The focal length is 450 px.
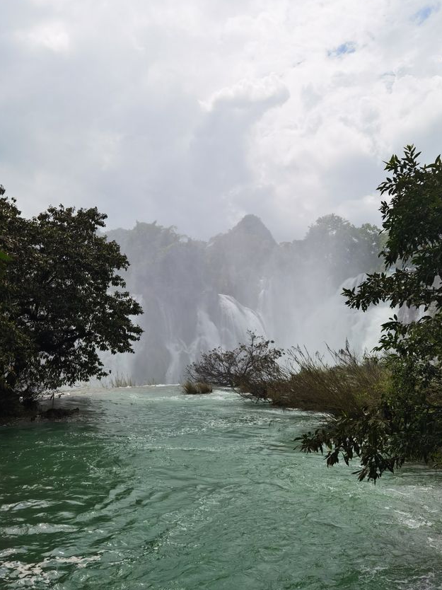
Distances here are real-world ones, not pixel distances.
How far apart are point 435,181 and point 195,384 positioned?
20154 mm

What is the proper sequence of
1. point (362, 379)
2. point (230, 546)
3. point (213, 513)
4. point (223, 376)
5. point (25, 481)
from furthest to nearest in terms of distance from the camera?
point (223, 376), point (362, 379), point (25, 481), point (213, 513), point (230, 546)

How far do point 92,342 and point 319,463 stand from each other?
919 cm

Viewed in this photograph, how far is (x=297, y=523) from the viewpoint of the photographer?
4.48 metres

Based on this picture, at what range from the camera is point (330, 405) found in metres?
11.2

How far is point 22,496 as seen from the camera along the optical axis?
5.34 metres

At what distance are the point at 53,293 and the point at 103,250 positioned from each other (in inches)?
81.0

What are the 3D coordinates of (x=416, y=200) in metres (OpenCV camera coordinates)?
(1.53, -0.74, 3.48)

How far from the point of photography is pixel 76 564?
357 centimetres

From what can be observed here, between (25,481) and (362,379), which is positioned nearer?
(25,481)

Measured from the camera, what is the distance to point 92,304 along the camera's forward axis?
12883 millimetres

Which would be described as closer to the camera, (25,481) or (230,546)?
(230,546)

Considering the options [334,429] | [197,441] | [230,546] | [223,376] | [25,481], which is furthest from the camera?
[223,376]

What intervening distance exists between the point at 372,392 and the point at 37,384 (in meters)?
9.99

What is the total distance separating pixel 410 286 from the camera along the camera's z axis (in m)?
3.71

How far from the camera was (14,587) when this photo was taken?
3210mm

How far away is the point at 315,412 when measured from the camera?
13551 mm

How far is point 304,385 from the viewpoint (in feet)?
44.8

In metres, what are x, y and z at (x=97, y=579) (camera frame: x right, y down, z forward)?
(-0.92, 2.12, 3.32)

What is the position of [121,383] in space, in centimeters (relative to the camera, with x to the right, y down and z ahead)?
(-614, 551, 2771)

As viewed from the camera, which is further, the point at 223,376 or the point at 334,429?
the point at 223,376

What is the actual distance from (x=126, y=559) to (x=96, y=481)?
2.53 meters

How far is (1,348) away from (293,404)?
30.7ft
